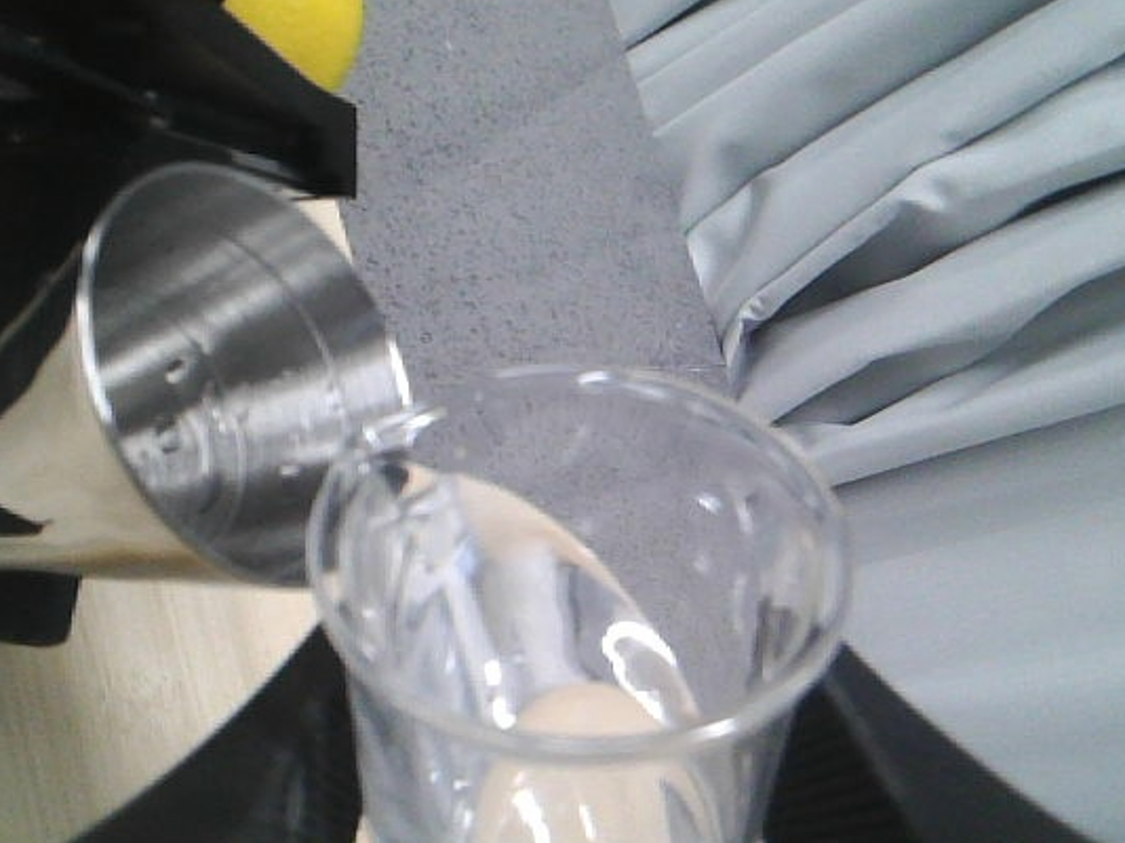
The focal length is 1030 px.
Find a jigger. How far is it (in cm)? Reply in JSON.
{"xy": [150, 426], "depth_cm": 13.1}
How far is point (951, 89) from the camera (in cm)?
52.1
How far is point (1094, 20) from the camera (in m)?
0.479
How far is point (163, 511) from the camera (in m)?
0.093
